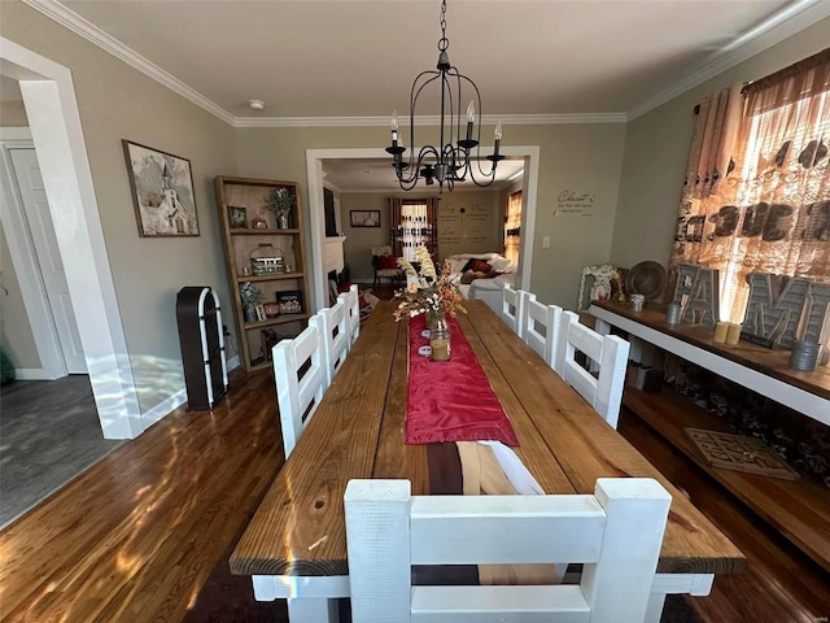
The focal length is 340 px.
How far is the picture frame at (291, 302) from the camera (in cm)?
345.5
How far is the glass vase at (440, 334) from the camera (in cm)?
138.0
